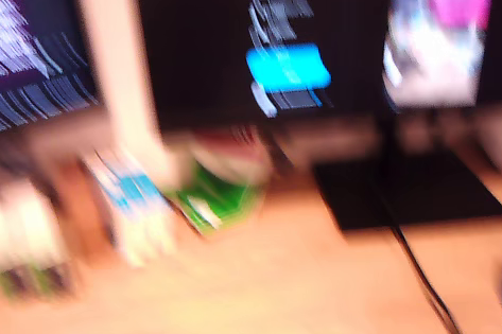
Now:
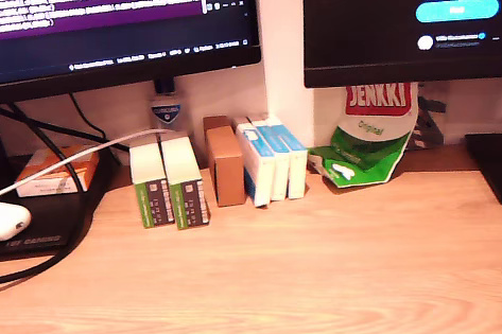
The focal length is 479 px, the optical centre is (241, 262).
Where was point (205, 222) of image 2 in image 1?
[79, 298]
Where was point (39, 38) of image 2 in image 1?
out of view
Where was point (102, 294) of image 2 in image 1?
out of view
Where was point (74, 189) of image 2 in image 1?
out of view
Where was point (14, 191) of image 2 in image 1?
out of view
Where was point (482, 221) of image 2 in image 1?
[333, 268]
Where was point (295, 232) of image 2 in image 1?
[172, 299]
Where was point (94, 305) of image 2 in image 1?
out of view
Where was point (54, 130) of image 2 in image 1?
out of view
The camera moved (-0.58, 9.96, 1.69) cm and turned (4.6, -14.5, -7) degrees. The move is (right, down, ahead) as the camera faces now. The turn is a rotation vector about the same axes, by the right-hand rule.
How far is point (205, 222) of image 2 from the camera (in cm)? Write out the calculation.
Match in image 1: (79, 298)
Lens distortion: small
Corrected for the turn = (79, 298) rotated by (-4.6, 14.5, 7) degrees = (200, 322)
Parallax in y = 322 - 222 = 100 px
Pixels from centre = 322 - 262 = 60 px
Depth = (focal length × move down - pixels from centre × move ahead) / parallax = (479 × 9.96 - 60 × 1.69) / 100 = (4770.84 - 101.4) / 100 = 4669.44 / 100 = 46.7 cm
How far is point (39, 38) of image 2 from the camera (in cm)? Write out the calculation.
Match in image 1: out of view, so can't triangulate
Estimated depth ≈ 44.1 cm
